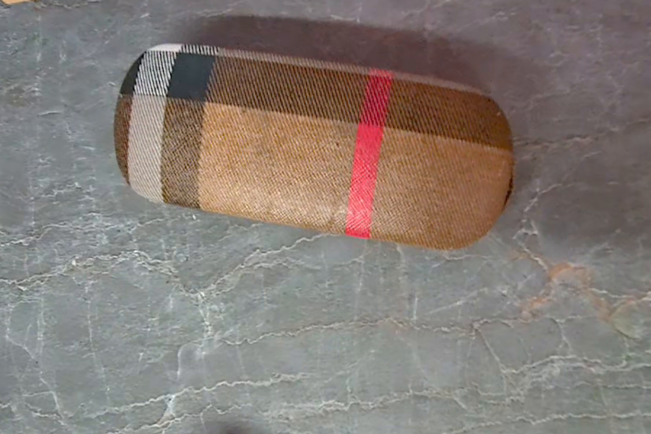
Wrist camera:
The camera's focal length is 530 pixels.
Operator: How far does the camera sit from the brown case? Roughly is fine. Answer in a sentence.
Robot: The brown case sits 20 centimeters from the camera.
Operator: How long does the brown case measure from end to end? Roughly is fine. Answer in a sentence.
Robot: From one end to the other, the brown case is roughly 16 centimeters.
